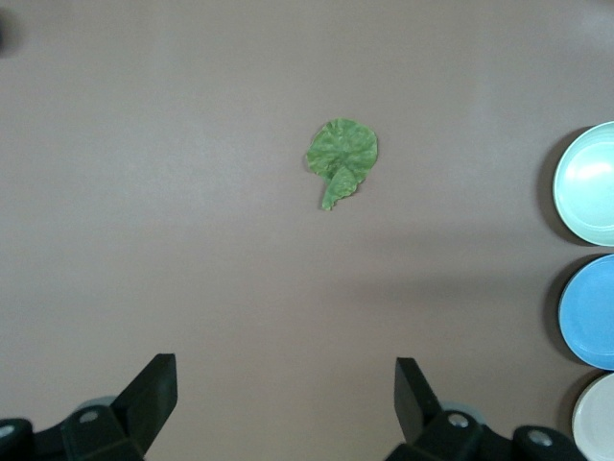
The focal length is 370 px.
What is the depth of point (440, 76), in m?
0.596
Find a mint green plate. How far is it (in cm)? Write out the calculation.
Location: (585, 170)
Opposite edges: (583, 133), (583, 238)
Apparent size = 238 − 133 = 105 px
True size ≈ 16.9 cm
Depth = focal length × true size / apparent size = 370 × 16.9 / 105 = 59.6 cm
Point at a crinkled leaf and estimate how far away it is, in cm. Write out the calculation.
Location: (342, 154)
Opposite edges: (315, 139), (361, 181)
Apparent size = √((361 − 315)² + (181 − 139)²) = 62 px
True size ≈ 10.1 cm
Depth = focal length × true size / apparent size = 370 × 10.1 / 62 = 60.3 cm
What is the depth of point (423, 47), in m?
0.592
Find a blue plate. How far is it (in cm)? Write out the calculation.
Location: (587, 300)
Opposite edges: (586, 265), (586, 362)
Apparent size = 362 − 265 = 97 px
True size ≈ 16.6 cm
Depth = focal length × true size / apparent size = 370 × 16.6 / 97 = 63.3 cm
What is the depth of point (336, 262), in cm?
62.5
